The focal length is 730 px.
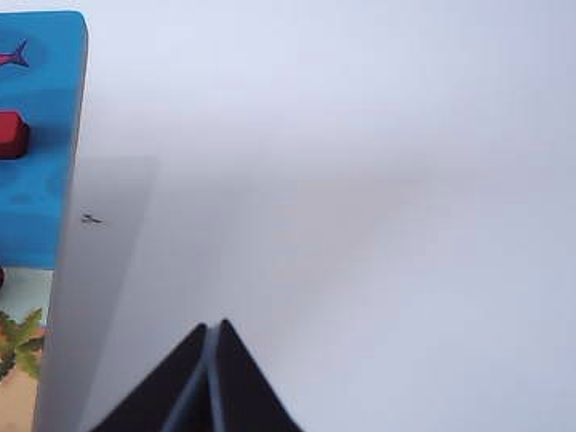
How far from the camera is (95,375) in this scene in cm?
25.1

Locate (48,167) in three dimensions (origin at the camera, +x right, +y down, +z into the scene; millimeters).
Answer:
(-75, -15, 224)

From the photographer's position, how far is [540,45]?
387mm

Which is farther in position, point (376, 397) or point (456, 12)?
point (456, 12)

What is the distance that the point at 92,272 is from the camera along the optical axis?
0.936ft

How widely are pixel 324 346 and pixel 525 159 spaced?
13.3 centimetres

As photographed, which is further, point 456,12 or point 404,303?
point 456,12

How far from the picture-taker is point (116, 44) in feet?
1.38

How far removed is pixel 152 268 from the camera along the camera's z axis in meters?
0.28

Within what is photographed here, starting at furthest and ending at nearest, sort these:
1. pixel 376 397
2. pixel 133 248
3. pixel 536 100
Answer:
pixel 536 100, pixel 133 248, pixel 376 397

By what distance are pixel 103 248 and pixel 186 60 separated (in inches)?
5.81

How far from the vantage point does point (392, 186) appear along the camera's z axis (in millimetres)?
315

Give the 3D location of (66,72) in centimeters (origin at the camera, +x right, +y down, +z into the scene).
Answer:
(-7.4, -4.8, 24.2)

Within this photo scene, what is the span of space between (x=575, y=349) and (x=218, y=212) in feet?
0.48

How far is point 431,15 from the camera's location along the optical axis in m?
0.42

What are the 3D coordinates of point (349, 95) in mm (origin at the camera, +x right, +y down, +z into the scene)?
(31, -60, 365)

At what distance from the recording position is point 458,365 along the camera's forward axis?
0.829 ft

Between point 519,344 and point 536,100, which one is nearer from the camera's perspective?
point 519,344

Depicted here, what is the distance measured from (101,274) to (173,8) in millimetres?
227

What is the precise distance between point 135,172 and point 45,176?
108 mm

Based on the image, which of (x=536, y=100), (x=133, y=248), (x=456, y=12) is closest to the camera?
(x=133, y=248)

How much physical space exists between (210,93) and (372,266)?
0.14 metres

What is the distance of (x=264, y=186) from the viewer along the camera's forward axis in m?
0.32
